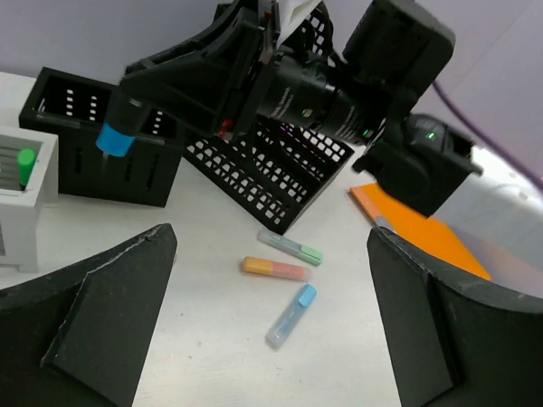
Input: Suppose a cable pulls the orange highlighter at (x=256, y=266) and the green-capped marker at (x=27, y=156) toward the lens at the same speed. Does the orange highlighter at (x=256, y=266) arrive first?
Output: no
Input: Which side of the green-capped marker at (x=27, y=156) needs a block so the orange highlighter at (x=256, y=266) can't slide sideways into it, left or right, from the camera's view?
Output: right
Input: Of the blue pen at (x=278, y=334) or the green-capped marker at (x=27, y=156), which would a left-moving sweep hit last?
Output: the green-capped marker
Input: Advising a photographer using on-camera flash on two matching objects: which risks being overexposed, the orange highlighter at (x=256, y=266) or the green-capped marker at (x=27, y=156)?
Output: the green-capped marker
